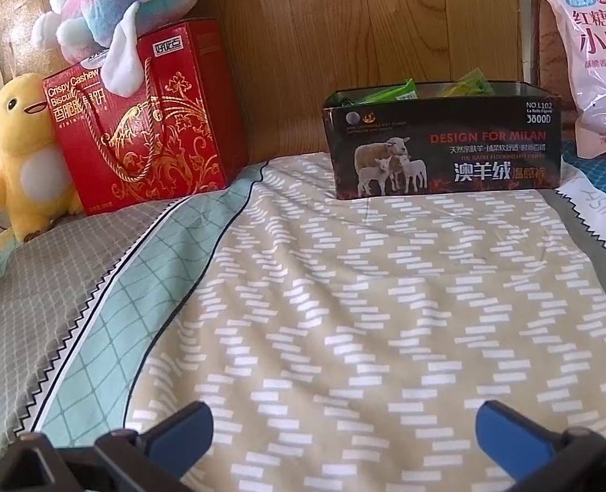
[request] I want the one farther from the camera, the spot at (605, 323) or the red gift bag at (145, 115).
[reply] I'd go with the red gift bag at (145, 115).
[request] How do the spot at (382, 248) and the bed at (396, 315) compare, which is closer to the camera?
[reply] The bed at (396, 315) is nearer.
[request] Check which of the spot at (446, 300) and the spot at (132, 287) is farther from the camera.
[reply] That's the spot at (132, 287).
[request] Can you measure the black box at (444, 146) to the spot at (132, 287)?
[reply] Somewhere around 0.266 metres.
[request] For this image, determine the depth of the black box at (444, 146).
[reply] I'd say 0.323 metres.
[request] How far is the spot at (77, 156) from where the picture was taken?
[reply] It's about 0.463 metres away.
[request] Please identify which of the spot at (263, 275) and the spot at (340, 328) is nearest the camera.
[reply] Closer: the spot at (340, 328)
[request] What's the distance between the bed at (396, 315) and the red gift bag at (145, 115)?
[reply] Looks like 0.358 metres.
